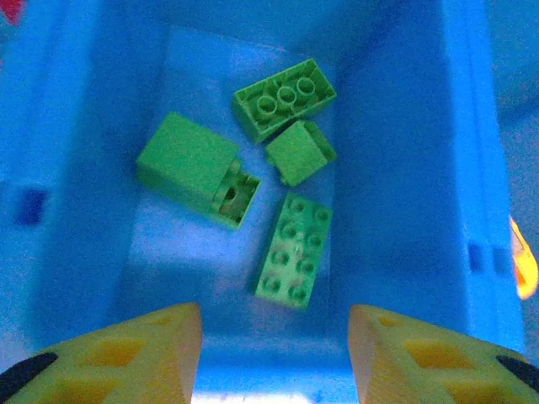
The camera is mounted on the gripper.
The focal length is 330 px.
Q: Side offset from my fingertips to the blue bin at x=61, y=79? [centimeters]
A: Roughly 6.4 cm left for the blue bin at x=61, y=79.
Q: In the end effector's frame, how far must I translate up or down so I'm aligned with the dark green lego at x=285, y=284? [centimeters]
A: The gripper's vertical error to the dark green lego at x=285, y=284, expressed in its own frame, is 5.3 cm down.
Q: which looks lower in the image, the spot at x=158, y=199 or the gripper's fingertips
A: The gripper's fingertips are lower in the image.
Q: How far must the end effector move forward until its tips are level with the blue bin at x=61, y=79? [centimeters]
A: Approx. 3.5 cm.
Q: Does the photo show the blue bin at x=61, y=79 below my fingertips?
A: No.
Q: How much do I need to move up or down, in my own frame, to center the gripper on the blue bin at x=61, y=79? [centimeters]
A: Nudge it 6.1 cm up.
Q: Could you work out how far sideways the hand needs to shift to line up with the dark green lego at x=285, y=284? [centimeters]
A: I'd say 0.6 cm right.
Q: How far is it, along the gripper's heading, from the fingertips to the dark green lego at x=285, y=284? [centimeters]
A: Close to 7.7 cm.
